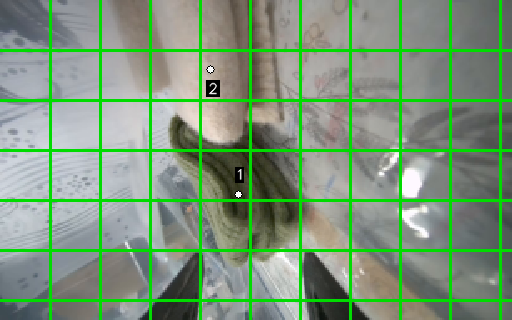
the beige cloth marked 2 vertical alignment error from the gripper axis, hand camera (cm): up by 8.5
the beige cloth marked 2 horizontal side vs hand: left
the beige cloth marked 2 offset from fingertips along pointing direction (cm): 4.0
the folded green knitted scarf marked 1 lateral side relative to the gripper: left
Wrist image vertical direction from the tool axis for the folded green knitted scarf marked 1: up
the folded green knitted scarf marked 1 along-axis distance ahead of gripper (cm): 3.9
